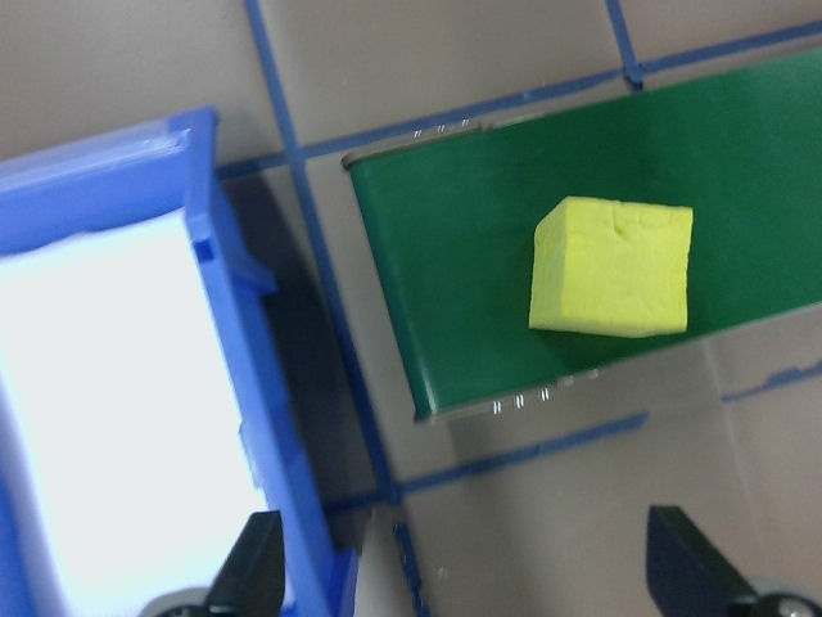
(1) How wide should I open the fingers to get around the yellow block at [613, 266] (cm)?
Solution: 7.6 centimetres
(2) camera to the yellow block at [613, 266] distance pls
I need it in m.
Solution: 0.295 metres
